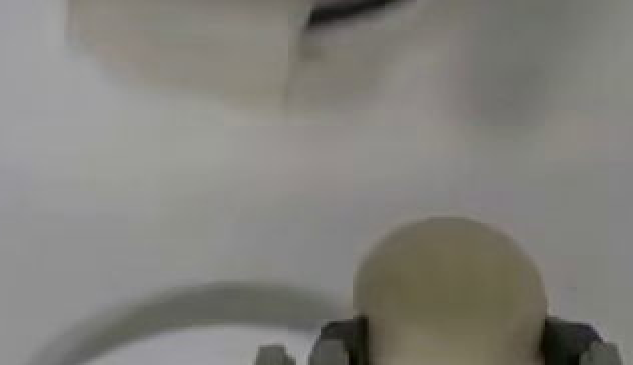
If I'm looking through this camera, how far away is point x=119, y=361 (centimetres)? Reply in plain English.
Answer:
Roughly 45 centimetres from the viewpoint.
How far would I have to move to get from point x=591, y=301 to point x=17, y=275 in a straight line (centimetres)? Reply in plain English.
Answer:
The distance is about 40 centimetres.
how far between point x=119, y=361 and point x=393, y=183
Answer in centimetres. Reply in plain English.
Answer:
It's about 22 centimetres.
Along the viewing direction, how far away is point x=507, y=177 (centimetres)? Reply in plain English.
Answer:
About 49 centimetres from the camera.
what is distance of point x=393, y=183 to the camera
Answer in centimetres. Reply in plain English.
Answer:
49 centimetres from the camera.
